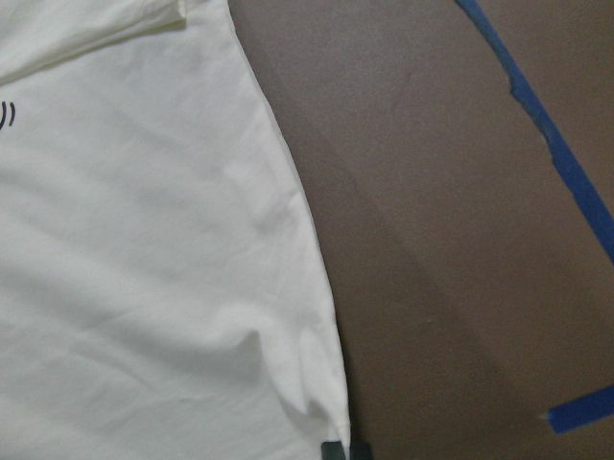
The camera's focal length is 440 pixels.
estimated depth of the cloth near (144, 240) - 24.2 cm
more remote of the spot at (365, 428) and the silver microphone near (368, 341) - Not in this picture
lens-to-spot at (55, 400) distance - 23.0 cm
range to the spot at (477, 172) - 21.5 cm
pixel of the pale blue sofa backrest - Not in the image
